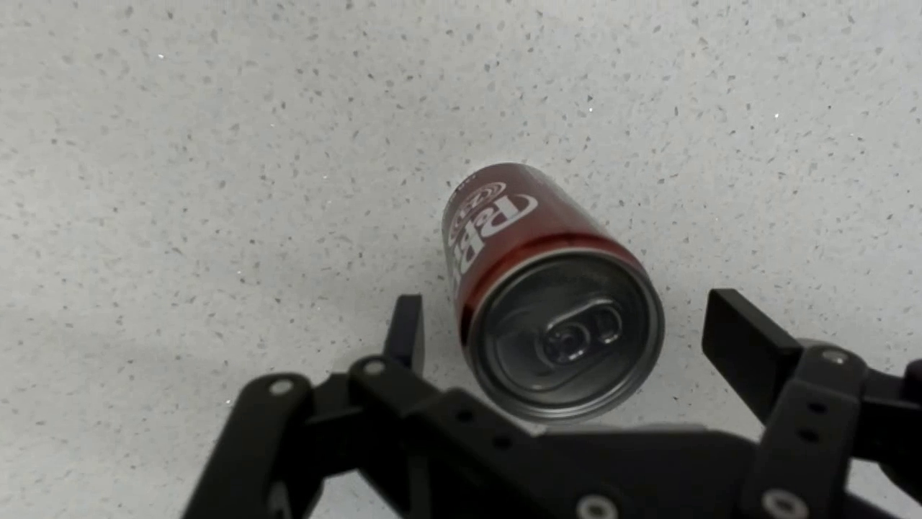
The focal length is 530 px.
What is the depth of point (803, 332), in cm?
27.8
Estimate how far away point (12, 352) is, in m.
0.237
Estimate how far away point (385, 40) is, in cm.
20.7
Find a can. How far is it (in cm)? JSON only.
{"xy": [558, 307], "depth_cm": 13.9}
